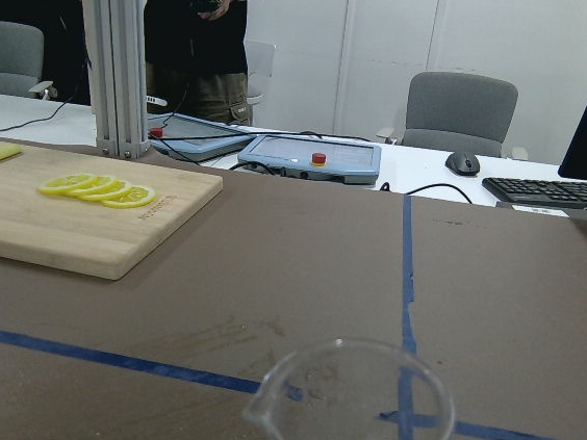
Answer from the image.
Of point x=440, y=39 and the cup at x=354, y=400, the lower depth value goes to the cup at x=354, y=400.
